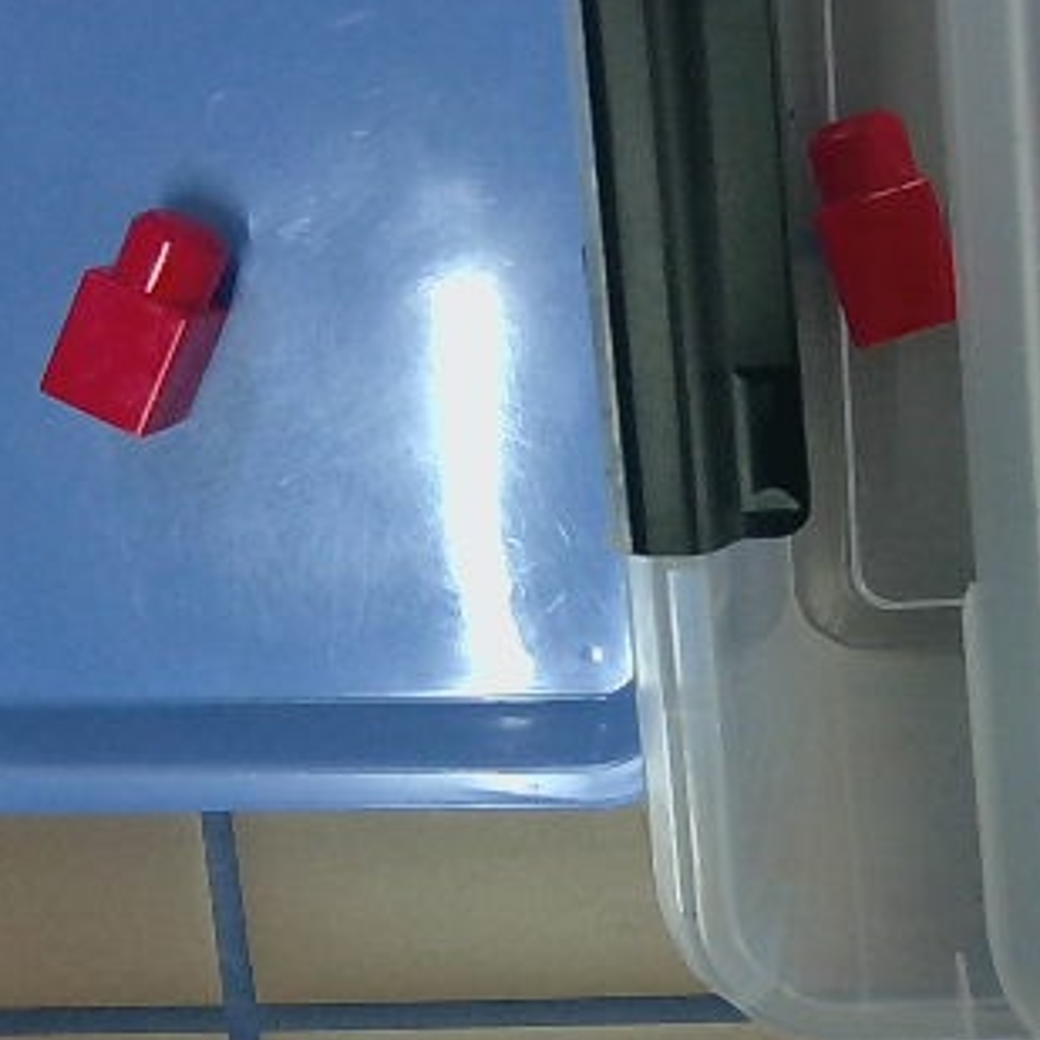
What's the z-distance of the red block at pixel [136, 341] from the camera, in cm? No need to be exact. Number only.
42

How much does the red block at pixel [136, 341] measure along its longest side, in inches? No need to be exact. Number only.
2

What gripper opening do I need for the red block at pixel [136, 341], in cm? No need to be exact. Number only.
4

